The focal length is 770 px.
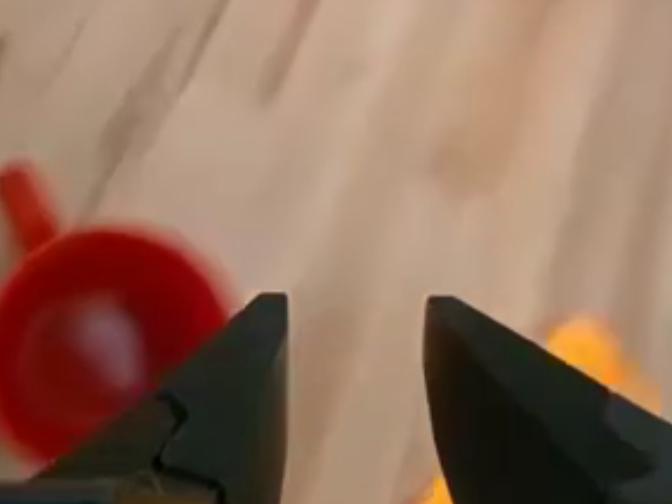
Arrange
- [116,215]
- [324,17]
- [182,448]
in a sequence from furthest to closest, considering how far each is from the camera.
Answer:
[324,17], [116,215], [182,448]

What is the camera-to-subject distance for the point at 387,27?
40.7 cm

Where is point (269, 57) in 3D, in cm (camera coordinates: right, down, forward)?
(-3.4, -9.8, 37.8)

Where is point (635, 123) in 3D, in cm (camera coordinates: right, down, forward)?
(18.2, -7.9, 47.1)

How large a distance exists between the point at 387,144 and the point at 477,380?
1.058ft

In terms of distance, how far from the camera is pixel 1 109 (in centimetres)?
32.4

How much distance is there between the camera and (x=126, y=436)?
6.6 cm

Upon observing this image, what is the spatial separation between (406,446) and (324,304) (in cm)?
8.1

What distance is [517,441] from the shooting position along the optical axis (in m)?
0.08

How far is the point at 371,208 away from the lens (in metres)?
0.39

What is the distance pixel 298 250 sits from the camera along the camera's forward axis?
0.37m

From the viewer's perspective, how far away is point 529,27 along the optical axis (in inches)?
17.56

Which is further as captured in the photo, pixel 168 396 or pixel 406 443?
pixel 406 443

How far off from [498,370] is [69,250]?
0.704 ft

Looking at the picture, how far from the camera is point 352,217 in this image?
387 millimetres

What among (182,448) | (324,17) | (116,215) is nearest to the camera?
(182,448)

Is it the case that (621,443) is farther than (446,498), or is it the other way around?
(446,498)

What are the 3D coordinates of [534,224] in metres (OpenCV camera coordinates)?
(0.109, -0.016, 0.432)

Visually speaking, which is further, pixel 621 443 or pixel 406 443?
pixel 406 443

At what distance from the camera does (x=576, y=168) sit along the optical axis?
0.45 m

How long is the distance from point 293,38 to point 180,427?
13.41 inches

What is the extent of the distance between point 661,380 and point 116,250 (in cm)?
32.9

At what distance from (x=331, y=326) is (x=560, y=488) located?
1.017 ft
